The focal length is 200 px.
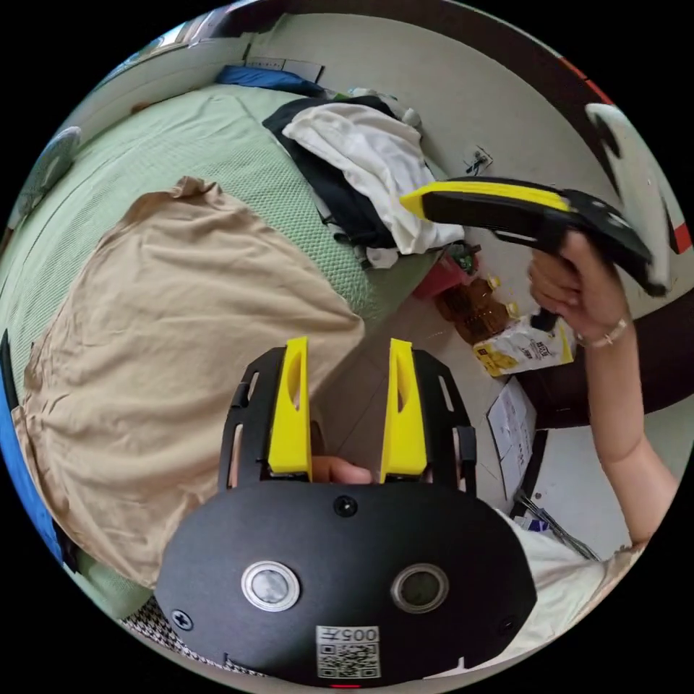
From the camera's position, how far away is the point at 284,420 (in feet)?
0.243

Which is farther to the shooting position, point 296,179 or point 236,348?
point 296,179

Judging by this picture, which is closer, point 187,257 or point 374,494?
point 374,494

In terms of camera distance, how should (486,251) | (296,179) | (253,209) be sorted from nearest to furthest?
(253,209) → (296,179) → (486,251)

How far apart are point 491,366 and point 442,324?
44.6 centimetres

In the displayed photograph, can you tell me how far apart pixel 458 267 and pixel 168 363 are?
0.921 m

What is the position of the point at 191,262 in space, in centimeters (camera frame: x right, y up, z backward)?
(-18.4, 10.3, -17.9)

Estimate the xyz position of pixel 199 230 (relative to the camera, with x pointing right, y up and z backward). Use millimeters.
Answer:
(-191, 152, -187)

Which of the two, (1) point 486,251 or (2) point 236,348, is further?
(1) point 486,251

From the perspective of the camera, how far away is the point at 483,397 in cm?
108.6

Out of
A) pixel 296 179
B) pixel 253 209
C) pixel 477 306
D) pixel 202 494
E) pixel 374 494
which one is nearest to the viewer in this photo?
pixel 374 494

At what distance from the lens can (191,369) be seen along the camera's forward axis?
166mm

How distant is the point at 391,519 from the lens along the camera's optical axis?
0.043 metres

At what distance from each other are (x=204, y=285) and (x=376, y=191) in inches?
9.16

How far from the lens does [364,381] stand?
81.8cm

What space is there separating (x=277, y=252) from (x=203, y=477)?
0.900ft

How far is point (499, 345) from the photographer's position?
968mm

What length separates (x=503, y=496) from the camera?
104.2cm

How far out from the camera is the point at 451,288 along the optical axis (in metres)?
0.945

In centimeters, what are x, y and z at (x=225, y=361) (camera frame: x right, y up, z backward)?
(-12.6, -1.1, -18.4)

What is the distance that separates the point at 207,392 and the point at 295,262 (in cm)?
17.8

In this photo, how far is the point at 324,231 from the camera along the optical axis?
260 mm

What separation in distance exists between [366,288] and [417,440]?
249 mm
